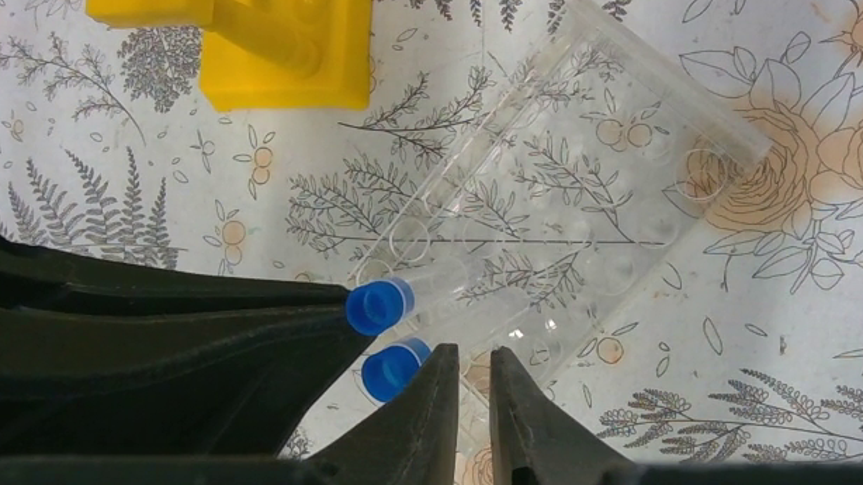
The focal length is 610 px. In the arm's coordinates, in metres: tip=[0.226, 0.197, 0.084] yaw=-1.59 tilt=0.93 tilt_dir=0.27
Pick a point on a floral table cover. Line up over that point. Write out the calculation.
Floral table cover: pixel (841, 329)
Going straight down, the gripper lands at: (553, 336)
Offset right in the picture ≈ 0.093 m
Offset up in the picture ≈ 0.004 m
Picture right, in the arm's axes = (cos(yaw), sin(yaw)) = (cos(-1.59), sin(-1.59)) = (-0.019, -1.000)
Picture up, in the arm's axes = (-sin(yaw), cos(yaw)) = (1.000, -0.019)
Move = offset right · picture right + offset up · picture up = 0.093 · (-0.019, -1.000) + 0.004 · (1.000, -0.019) = (0.002, -0.093) m
Goal = tip + move = (0.226, 0.197) + (0.002, -0.093) = (0.228, 0.104) m
Distance to move = √(0.002² + (-0.093)²) = 0.093 m
Lined up before moving (within 0.02 m)? 0.093 ≥ 0.02, so no
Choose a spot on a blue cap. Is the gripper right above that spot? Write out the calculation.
Blue cap: pixel (377, 301)
Going straight down, the gripper lands at: (553, 336)
Offset right in the picture ≈ -0.024 m
Offset up in the picture ≈ 0.015 m
Picture right, in the arm's axes = (cos(yaw), sin(yaw)) = (cos(-1.59), sin(-1.59)) = (-0.019, -1.000)
Picture up, in the arm's axes = (-sin(yaw), cos(yaw)) = (1.000, -0.019)
Move = offset right · picture right + offset up · picture up = -0.024 · (-0.019, -1.000) + 0.015 · (1.000, -0.019) = (0.015, 0.024) m
Goal = tip + move = (0.226, 0.197) + (0.015, 0.024) = (0.241, 0.221) m
Distance to move = √(0.015² + 0.024²) = 0.028 m
Lined up (within 0.02 m)? 0.028 ≥ 0.02, so no
